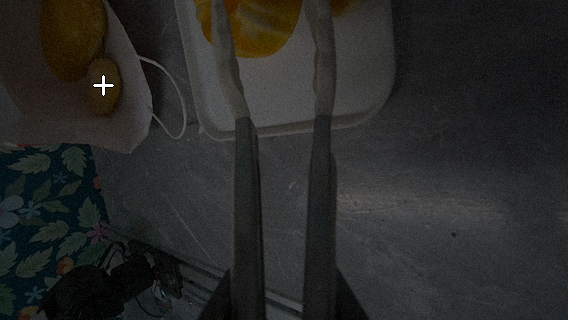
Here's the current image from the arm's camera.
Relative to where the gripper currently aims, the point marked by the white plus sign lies 28.1 centimetres left and 0.1 centimetres up.
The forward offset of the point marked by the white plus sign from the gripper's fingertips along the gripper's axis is 31.3 centimetres.
